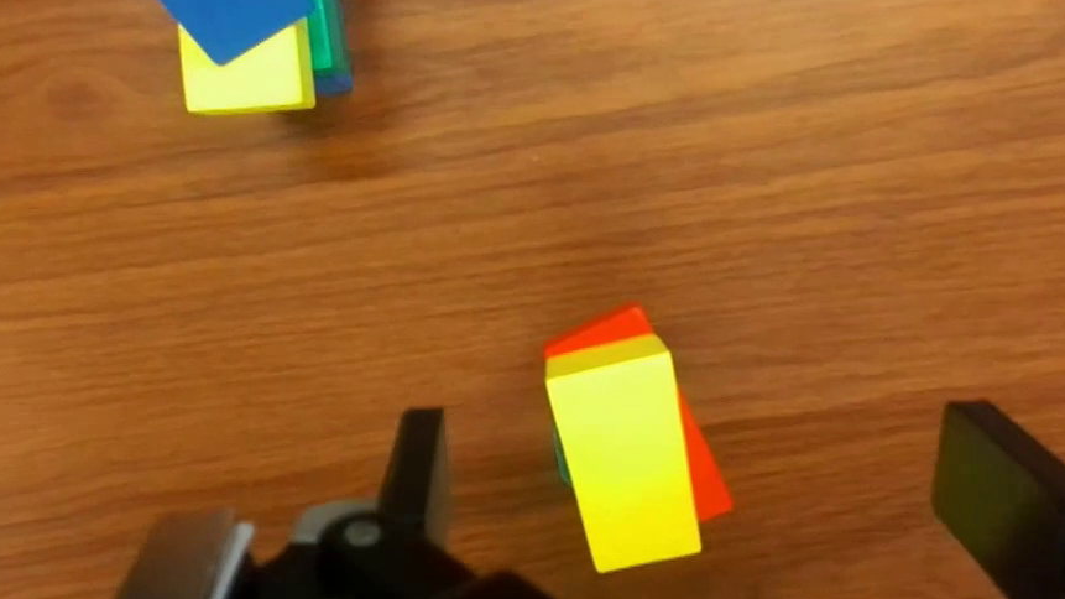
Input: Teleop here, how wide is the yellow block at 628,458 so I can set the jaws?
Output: 3.1 cm
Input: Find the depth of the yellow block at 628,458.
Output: 23.9 cm
